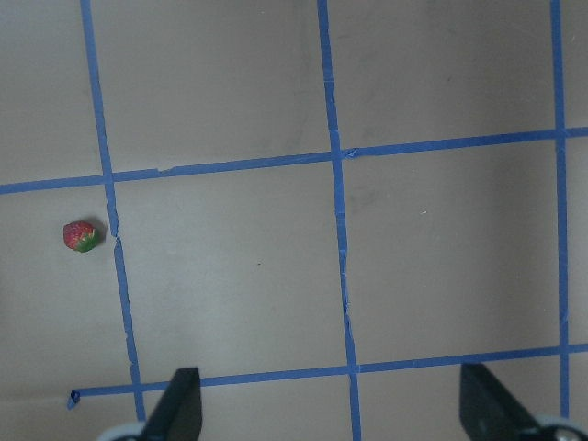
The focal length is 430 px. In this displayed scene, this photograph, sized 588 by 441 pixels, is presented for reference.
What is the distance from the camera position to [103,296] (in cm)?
47.2

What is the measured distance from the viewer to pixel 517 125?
0.444 metres

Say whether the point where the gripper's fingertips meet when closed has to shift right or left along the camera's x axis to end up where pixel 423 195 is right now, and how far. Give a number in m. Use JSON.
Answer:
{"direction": "right", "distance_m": 0.124}

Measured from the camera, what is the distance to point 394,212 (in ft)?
1.501

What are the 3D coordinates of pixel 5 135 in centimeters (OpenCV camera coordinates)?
(-30.3, -9.0, 44.5)

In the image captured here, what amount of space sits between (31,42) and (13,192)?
0.156 m

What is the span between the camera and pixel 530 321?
18.75 inches

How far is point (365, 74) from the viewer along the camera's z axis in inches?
17.21

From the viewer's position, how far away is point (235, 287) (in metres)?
0.470

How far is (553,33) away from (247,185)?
34.9 cm

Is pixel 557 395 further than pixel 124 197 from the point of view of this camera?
Yes

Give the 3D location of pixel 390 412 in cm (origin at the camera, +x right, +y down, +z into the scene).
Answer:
(11.1, 22.2, 49.4)

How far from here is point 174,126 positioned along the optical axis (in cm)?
44.4

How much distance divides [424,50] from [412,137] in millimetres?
88

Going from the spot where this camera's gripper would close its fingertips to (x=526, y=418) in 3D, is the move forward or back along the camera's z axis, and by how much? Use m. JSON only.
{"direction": "back", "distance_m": 0.049}

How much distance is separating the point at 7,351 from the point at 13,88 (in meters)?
0.291

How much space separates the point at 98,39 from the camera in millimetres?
431

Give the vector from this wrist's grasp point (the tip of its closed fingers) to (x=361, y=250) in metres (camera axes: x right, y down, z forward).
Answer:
(0.060, -0.026, 0.303)

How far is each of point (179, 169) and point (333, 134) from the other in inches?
6.52

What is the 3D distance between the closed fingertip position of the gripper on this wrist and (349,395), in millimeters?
362

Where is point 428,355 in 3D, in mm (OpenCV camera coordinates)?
(151, 151, 482)

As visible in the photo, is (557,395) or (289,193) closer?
(289,193)

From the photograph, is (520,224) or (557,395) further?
(557,395)

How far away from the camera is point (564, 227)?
18.12 inches

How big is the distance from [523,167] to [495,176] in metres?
0.030
